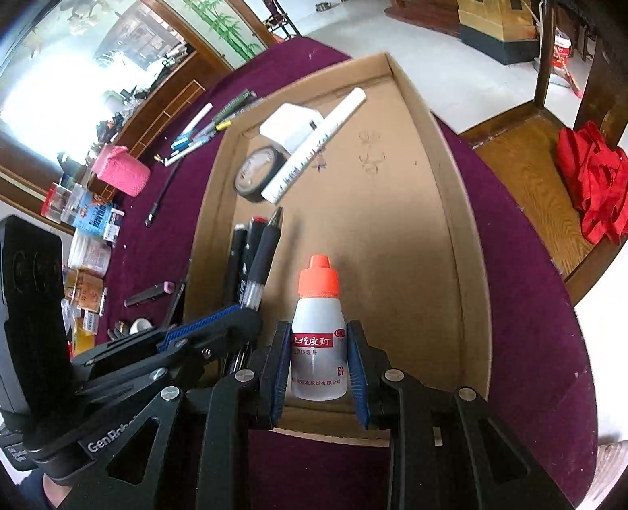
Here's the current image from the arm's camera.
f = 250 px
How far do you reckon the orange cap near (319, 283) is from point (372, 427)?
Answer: approx. 69 millimetres
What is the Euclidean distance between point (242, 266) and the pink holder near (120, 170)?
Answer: approx. 441 millimetres
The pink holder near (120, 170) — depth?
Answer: approx. 382 millimetres
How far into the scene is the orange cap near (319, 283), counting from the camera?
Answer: approx. 116 millimetres
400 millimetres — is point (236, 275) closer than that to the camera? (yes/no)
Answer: yes
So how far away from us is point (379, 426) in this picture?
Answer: approx. 63 millimetres
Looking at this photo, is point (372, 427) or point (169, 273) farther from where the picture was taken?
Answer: point (169, 273)
